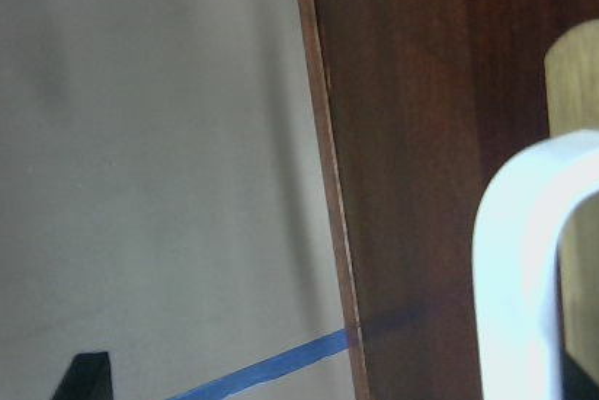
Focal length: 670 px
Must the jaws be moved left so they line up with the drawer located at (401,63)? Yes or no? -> no
